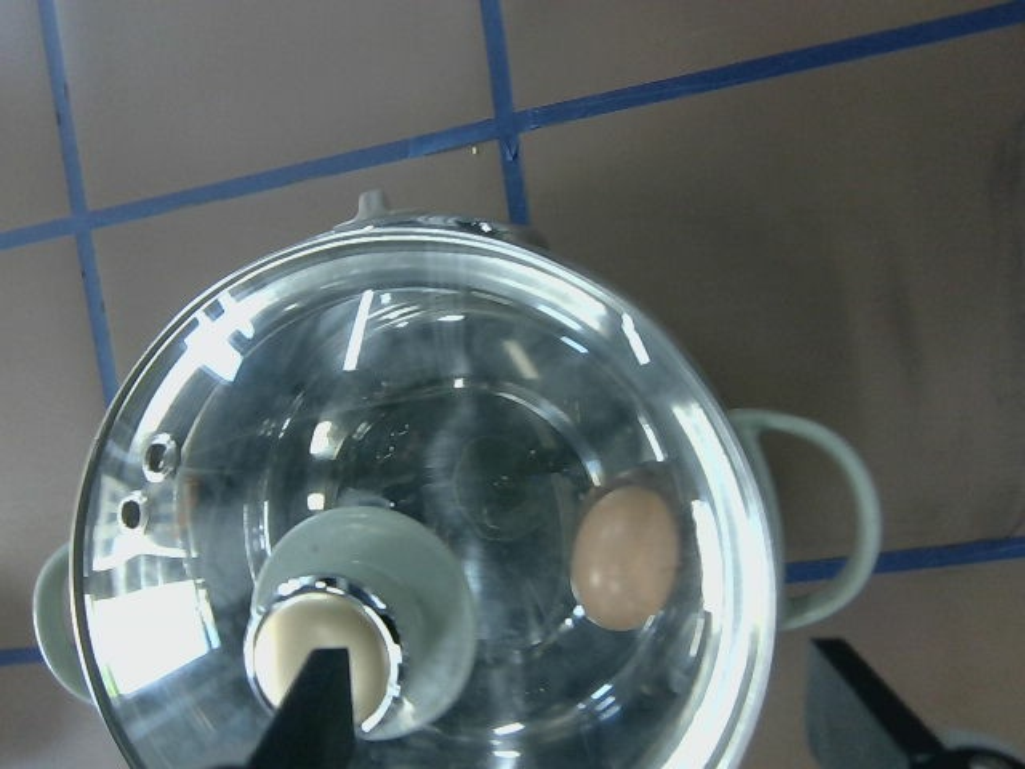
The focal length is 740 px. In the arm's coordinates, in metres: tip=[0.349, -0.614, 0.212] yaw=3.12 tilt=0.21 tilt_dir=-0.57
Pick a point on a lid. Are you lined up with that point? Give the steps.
Lid: at (514, 473)
Spot straight below the gripper: (609, 542)
Gap right in the image ≈ -0.041 m
Gap up in the image ≈ 0.023 m
Image right, in the arm's axes = (cos(yaw), sin(yaw)) = (cos(3.12), sin(3.12)) = (-1.000, 0.022)
Image up, in the arm's axes = (-sin(yaw), cos(yaw)) = (-0.022, -1.000)
Move = gap right × image right + gap up × image up = -0.041 × (-1.000, 0.022) + 0.023 × (-0.022, -1.000) = (0.040, -0.024) m
Goal = tip + move = (0.349, -0.614) + (0.040, -0.024) = (0.389, -0.638) m
Length of the move = √(0.040² + (-0.024)²) = 0.047 m
Lined up (within 0.02 m)? 0.047 ≥ 0.02, so no
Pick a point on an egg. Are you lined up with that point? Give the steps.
Egg: at (625, 564)
Spot straight below the gripper: (609, 542)
Gap right in the image ≈ 0.006 m
Gap up in the image ≈ -0.009 m
Image right, in the arm's axes = (cos(yaw), sin(yaw)) = (cos(3.12), sin(3.12)) = (-1.000, 0.022)
Image up, in the arm's axes = (-sin(yaw), cos(yaw)) = (-0.022, -1.000)
Move = gap right × image right + gap up × image up = 0.006 × (-1.000, 0.022) + (-0.009) × (-0.022, -1.000) = (-0.006, 0.009) m
Goal = tip + move = (0.349, -0.614) + (-0.006, 0.009) = (0.343, -0.605) m
Length of the move = √((-0.006)² + 0.009²) = 0.011 m
Lined up (within 0.02 m)? 0.011 < 0.02, so yes
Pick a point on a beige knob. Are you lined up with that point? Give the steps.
Beige knob: at (305, 624)
Spot straight below the gripper: (609, 542)
Gap right in the image ≈ -0.069 m
Gap up in the image ≈ 0.000 m
Image right, in the arm's axes = (cos(yaw), sin(yaw)) = (cos(3.12), sin(3.12)) = (-1.000, 0.022)
Image up, in the arm's axes = (-sin(yaw), cos(yaw)) = (-0.022, -1.000)
Move = gap right × image right + gap up × image up = -0.069 × (-1.000, 0.022) + 0.000 × (-0.022, -1.000) = (0.069, -0.002) m
Goal = tip + move = (0.349, -0.614) + (0.069, -0.002) = (0.418, -0.616) m
Length of the move = √(0.069² + (-0.002)²) = 0.069 m
Lined up (within 0.02 m)? 0.069 ≥ 0.02, so no
